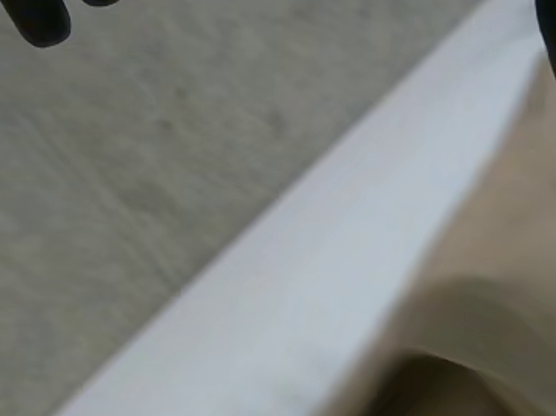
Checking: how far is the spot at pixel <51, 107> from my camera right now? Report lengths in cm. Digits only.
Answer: 60.1
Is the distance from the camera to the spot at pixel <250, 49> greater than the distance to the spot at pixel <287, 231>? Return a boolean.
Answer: true
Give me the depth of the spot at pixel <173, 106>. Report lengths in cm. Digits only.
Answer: 66.0
